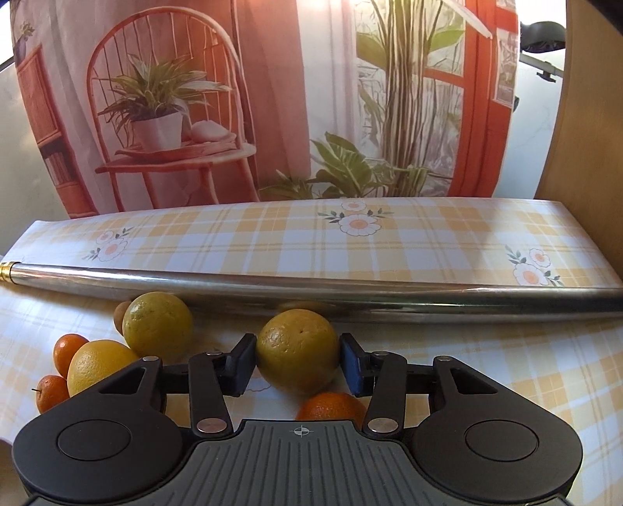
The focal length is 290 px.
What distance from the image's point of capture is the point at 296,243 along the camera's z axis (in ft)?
0.84

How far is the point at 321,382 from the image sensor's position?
12.3cm

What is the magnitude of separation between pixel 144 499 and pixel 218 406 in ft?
0.11

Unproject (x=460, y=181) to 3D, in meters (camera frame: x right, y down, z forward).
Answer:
(0.312, -0.177, 0.481)

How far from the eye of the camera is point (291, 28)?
0.36 m

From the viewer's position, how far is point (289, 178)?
0.59m

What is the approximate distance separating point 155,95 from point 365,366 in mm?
633

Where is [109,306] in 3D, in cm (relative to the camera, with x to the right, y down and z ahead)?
(-16.6, 2.9, 21.5)

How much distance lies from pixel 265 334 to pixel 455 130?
499 mm

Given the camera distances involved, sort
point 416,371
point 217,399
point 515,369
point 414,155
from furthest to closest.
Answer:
point 414,155
point 515,369
point 416,371
point 217,399

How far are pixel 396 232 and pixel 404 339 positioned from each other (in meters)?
0.12

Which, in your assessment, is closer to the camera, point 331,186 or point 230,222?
point 230,222

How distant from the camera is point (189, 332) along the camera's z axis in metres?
0.17

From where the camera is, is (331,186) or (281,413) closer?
(281,413)

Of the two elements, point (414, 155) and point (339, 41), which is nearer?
point (339, 41)

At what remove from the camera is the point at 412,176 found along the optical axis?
0.51 meters

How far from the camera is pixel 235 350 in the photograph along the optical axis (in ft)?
0.37

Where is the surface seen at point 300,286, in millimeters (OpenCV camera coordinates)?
(1, 8, 180)

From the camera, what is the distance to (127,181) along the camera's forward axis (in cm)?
64.2

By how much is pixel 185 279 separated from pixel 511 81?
0.57 metres

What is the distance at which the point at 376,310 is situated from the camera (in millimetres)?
172

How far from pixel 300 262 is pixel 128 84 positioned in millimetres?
581

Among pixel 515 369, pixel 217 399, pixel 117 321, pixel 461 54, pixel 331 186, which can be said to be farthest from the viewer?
pixel 331 186
